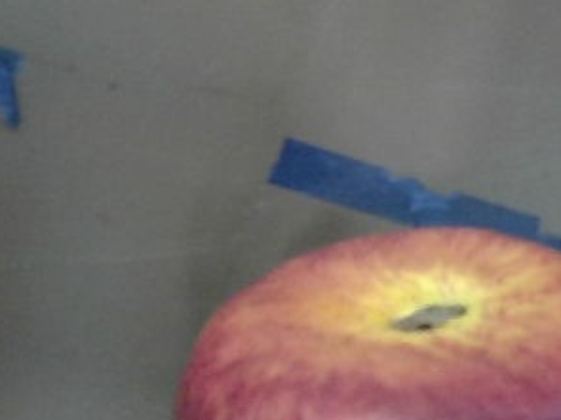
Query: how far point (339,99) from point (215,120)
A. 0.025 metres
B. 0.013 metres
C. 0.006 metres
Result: A
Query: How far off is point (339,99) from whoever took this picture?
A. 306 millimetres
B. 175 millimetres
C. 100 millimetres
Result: B
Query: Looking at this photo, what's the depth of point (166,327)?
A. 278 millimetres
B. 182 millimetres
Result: B
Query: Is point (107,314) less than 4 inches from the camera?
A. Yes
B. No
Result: B
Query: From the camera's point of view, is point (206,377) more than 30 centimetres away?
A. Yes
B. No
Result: B
